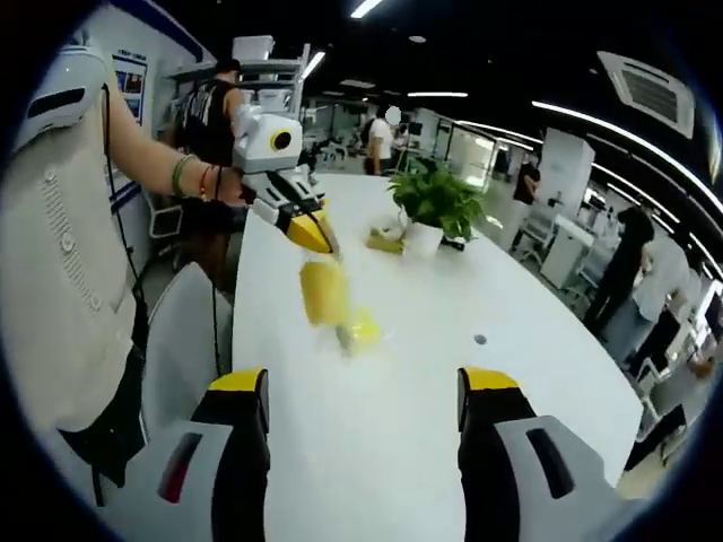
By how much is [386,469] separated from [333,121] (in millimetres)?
6364

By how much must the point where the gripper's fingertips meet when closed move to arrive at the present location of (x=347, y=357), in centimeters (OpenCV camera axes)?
(-4.6, 13.9, 35.7)

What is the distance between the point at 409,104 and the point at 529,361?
614.8 centimetres

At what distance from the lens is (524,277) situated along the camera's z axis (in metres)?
0.905

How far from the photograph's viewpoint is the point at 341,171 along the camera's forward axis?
16.129 feet

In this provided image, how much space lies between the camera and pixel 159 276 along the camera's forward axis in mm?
1533

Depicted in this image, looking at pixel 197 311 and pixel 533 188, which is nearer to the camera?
pixel 197 311

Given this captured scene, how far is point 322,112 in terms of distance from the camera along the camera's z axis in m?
5.008

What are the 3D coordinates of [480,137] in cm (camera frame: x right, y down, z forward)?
(274.2, -303.2, 449.0)

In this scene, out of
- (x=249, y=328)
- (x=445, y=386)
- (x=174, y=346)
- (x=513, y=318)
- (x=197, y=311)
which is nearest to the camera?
(x=174, y=346)

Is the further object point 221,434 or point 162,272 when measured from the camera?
point 162,272

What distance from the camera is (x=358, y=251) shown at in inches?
33.96

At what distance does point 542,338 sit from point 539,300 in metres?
0.236

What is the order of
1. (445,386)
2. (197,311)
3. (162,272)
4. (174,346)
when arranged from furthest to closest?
1. (162,272)
2. (445,386)
3. (197,311)
4. (174,346)

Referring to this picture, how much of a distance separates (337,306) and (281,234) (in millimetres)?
720

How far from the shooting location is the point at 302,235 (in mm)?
232

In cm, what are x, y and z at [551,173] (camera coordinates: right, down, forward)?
(398.5, -197.7, 357.6)

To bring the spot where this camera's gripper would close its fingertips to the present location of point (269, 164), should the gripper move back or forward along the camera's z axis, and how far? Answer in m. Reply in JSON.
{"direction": "forward", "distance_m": 0.115}

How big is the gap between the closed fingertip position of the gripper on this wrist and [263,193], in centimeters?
20.7

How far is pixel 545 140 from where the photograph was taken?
134.70 inches

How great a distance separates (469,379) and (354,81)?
627.4 centimetres

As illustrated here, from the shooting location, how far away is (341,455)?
305 millimetres

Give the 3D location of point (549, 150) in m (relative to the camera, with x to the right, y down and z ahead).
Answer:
(3.946, -2.461, 3.441)

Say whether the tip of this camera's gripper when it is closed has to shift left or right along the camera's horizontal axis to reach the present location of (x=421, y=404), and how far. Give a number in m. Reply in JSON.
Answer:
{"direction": "right", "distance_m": 0.105}

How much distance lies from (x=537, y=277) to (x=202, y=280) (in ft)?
11.278

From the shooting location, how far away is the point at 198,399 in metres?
0.311

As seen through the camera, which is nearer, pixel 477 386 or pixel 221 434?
pixel 221 434
